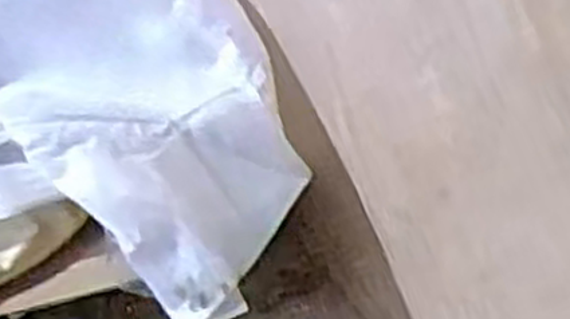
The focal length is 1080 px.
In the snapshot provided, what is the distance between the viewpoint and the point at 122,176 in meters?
0.790

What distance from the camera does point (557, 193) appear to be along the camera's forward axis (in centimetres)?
70.8

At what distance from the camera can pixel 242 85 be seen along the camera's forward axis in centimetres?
84.2

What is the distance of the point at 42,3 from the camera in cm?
85.1

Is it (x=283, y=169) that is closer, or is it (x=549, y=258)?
(x=549, y=258)

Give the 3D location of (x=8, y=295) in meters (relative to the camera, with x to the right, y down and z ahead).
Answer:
(-0.223, 0.110, 0.864)

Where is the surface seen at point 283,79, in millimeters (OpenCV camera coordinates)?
(-1, -64, 865)

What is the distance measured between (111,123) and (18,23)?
0.127 metres

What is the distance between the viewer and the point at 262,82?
0.852 meters

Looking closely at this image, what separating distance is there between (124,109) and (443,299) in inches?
11.42

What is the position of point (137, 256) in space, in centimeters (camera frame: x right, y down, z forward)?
(-10.8, 7.1, 78.4)

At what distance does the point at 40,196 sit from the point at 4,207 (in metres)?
0.043

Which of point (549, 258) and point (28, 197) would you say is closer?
point (549, 258)

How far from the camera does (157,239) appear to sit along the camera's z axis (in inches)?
30.88

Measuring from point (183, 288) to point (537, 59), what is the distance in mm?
304

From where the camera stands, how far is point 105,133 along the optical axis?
798 millimetres

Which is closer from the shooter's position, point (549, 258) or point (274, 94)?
point (549, 258)

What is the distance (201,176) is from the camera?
806 mm

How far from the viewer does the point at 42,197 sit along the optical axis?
819 millimetres

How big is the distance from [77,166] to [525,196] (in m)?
0.323

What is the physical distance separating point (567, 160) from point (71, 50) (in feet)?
1.299
